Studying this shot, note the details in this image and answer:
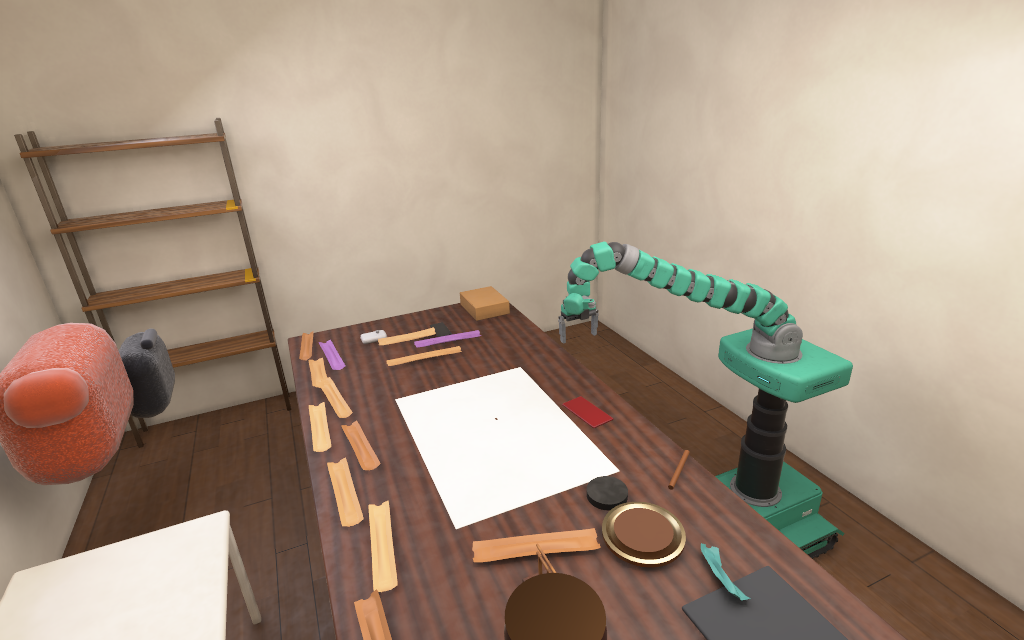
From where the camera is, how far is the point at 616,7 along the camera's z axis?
3424 millimetres

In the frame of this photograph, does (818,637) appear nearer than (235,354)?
Yes

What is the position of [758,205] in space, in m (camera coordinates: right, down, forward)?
(1.212, -0.563, 2.735)

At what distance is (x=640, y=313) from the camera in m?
3.872

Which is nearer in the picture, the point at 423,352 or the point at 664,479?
the point at 664,479

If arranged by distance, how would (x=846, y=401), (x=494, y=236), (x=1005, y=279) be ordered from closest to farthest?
(x=1005, y=279) → (x=846, y=401) → (x=494, y=236)

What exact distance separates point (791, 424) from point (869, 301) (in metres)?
0.803

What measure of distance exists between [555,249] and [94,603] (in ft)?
10.433

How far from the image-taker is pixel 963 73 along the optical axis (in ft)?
6.046

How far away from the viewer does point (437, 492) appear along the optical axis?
1630 mm

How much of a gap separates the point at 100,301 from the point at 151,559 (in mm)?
1695

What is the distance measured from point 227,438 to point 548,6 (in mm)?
3206

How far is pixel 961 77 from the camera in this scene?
185.0 cm

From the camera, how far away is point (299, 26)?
2928 millimetres

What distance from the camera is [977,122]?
6.021 feet

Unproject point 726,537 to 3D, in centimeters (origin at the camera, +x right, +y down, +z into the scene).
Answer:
(55.1, 55.9, 142.9)

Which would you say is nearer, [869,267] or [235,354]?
[869,267]

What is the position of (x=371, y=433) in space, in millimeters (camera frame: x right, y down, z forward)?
(-483, 390, 1912)

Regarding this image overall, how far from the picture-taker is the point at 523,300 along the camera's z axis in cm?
411.0

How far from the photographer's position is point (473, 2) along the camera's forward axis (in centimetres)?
322.7

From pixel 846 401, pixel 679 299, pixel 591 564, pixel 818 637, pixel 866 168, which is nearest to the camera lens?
pixel 818 637

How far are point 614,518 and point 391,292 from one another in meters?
2.536

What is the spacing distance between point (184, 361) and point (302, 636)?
1.733 m
